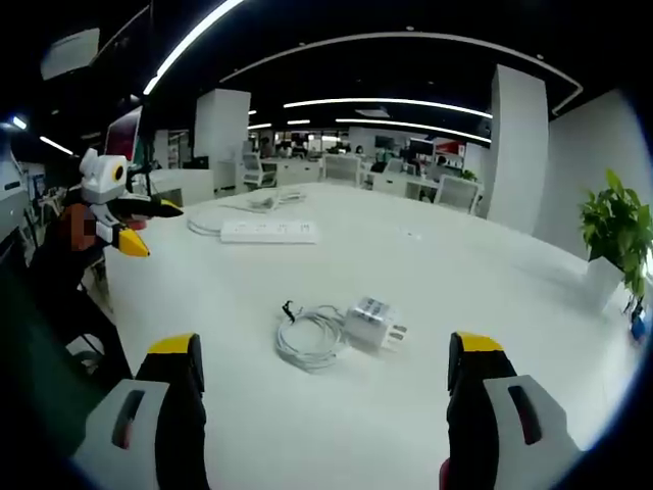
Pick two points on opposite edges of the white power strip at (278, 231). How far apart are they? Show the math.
Actual size: about 21.5 cm
Edges: (220, 230), (317, 232)
Apparent size = sqrt((317 - 220)^2 + (232 - 230)^2) = 97 px
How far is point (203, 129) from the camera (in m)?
3.798
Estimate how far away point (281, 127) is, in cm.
518.3
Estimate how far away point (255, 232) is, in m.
0.441
